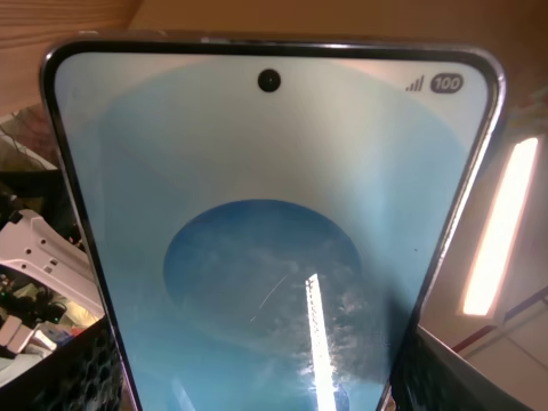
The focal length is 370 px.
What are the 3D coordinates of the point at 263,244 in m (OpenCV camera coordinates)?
(-0.002, 0.007, 0.070)

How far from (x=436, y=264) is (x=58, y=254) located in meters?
0.462

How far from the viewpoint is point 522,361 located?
1.729 meters

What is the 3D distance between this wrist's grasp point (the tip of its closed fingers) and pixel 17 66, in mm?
626

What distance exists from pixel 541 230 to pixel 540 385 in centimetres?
69.7

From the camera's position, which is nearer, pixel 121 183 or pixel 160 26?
pixel 121 183

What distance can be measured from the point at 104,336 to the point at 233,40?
0.066 meters

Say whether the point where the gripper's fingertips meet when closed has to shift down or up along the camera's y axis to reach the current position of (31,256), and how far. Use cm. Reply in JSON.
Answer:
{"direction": "down", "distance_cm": 2.5}

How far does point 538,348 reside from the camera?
1698mm

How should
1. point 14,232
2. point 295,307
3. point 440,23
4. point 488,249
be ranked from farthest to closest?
point 488,249 → point 440,23 → point 14,232 → point 295,307

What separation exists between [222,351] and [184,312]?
0.047 feet

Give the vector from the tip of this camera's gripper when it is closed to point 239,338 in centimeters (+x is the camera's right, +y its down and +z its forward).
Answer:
(-0.3, -0.4, -1.2)

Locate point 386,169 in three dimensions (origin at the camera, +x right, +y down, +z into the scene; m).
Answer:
(0.019, -0.006, 0.063)

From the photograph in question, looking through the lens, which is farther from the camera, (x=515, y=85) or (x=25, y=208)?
(x=515, y=85)

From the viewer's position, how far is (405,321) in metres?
0.080

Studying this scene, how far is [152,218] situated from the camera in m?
0.068

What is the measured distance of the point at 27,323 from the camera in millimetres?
1418

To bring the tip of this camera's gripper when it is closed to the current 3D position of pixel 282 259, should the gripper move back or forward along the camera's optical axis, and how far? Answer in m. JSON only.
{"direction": "back", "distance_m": 0.023}

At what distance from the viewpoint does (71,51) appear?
0.054 metres

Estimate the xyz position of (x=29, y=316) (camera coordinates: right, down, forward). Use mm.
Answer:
(-979, 445, 1429)

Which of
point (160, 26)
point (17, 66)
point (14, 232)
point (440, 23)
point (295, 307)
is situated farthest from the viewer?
point (160, 26)

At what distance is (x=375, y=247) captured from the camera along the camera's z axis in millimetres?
71

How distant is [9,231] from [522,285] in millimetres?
2047

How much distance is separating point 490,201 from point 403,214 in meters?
1.914

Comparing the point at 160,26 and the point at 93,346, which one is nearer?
the point at 93,346

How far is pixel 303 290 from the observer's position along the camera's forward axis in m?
0.076

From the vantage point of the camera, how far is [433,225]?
6.8 cm
